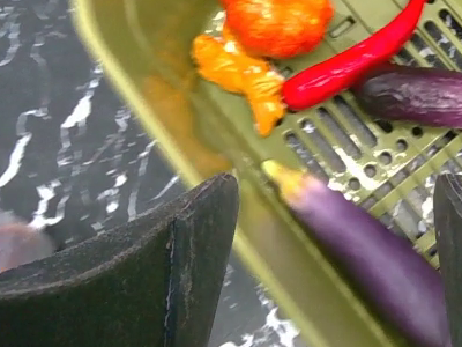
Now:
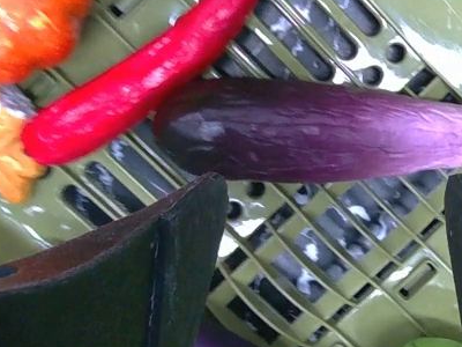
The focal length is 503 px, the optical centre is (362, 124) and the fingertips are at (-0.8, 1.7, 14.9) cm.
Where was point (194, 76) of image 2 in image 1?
[378, 65]
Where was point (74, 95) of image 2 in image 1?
[314, 68]
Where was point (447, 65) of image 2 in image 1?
out of view
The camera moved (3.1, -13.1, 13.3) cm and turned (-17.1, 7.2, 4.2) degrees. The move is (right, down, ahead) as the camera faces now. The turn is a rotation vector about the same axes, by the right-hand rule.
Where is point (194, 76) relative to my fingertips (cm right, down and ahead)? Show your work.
Same point in image 1: (378, 65)
Lens distortion: small
Corrected for the turn = (378, 65) rotated by (17.1, -7.2, -4.2) degrees = (302, -97)
Shift in y = -97 - 76 = -173 px
Pixels from centre = -97 - 124 = -221 px
Depth = (focal length * move down - pixels from centre * move ahead) / shift = (503 * (-13.1) - (-221) * 13.3) / (-173) = (-6589.3 - (-2939.3)) / (-173) = -3650 / (-173) = 21.1 cm
Right of the camera = (x - centre x) * depth / focal length = (194 - 362) * 21.1 / 503 = -7.0 cm
Down from the camera = (y - centre y) * depth / focal length = (76 - 124) * 21.1 / 503 = -2.0 cm
From the fingertips = (right, down, depth) - fingertips = (-7.0, -2.0, 21.1) - (-0.8, 1.7, 14.9) = (-6.2, -3.7, 6.2) cm
Is that point where the fingertips would close? no
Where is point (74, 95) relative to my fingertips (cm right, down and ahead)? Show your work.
Same point in image 1: (314, 68)
Lens distortion: small
Corrected for the turn = (314, 68) rotated by (17.1, -7.2, -4.2) degrees = (232, -91)
Shift in y = -91 - 95 = -186 px
Pixels from centre = -91 - 124 = -215 px
Depth = (focal length * move down - pixels from centre * move ahead) / shift = (503 * (-13.1) - (-215) * 13.3) / (-186) = (-6589.3 - (-2859.5)) / (-186) = -3729.8 / (-186) = 20.1 cm
Right of the camera = (x - centre x) * depth / focal length = (74 - 362) * 20.1 / 503 = -11.5 cm
Down from the camera = (y - centre y) * depth / focal length = (95 - 124) * 20.1 / 503 = -1.2 cm
From the fingertips = (right, down, depth) - fingertips = (-11.5, -1.2, 20.1) - (-0.8, 1.7, 14.9) = (-10.7, -2.9, 5.2) cm
Is that point where the fingertips would close? no
